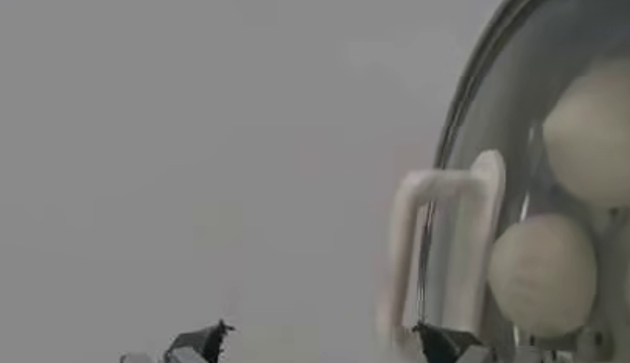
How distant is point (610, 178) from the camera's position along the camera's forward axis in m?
0.27

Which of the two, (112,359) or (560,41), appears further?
(112,359)

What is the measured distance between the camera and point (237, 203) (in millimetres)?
530

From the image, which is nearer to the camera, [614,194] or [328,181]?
[614,194]

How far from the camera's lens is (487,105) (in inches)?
13.22

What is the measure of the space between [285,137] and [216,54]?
0.11 metres

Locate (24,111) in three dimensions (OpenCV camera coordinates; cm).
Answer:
(-29.2, -7.0, 50.4)

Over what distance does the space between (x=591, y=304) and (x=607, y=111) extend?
0.381 ft

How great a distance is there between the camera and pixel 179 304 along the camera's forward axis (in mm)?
522

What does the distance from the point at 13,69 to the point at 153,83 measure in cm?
13.8

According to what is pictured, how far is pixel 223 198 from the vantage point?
52.8cm

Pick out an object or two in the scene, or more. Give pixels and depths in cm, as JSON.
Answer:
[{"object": "cover", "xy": [526, 130], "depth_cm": 32.7}]

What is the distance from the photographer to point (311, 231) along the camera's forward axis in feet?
1.77

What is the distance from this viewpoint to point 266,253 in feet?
1.75

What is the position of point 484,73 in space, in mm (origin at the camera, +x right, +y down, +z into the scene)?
(106, -67, 331)

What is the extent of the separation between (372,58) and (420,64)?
5.2cm

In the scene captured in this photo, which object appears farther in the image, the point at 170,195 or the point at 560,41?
the point at 170,195

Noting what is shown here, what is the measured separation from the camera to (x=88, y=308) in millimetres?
510
